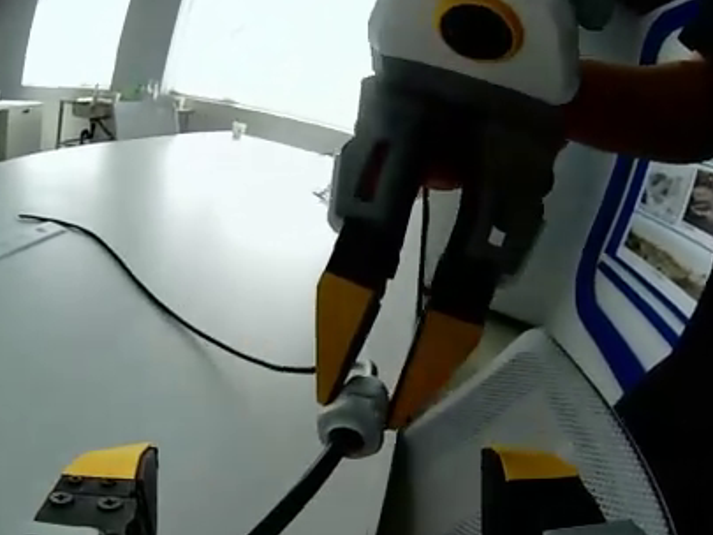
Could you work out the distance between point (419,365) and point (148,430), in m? Approximately 0.24 m.
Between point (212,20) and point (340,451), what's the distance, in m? Approximately 3.17 m.
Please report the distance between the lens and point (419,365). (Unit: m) Approximately 0.13 m.
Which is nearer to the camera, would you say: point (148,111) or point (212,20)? Point (148,111).
